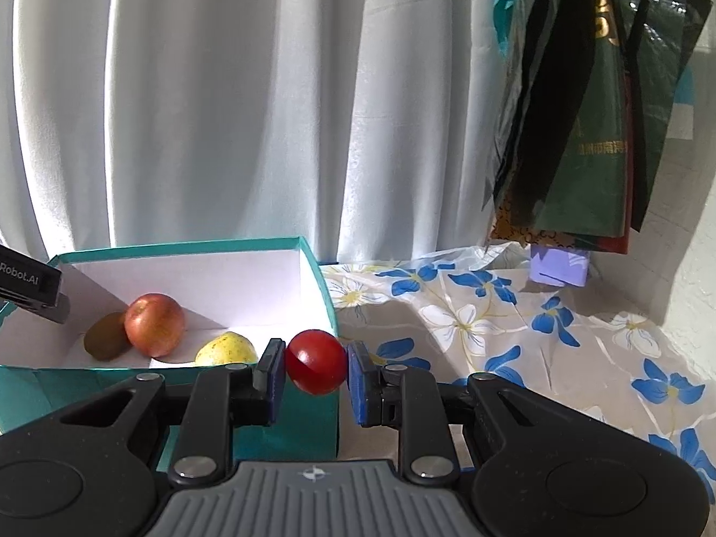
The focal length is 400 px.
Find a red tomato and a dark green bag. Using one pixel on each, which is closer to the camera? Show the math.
Red tomato: at (315, 361), depth ~ 12.7 cm
Dark green bag: at (594, 117), depth ~ 28.4 cm
Comparison: 12.7 < 28.4
Answer: red tomato
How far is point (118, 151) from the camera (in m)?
0.481
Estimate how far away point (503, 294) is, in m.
0.512
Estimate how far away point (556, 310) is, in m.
0.440
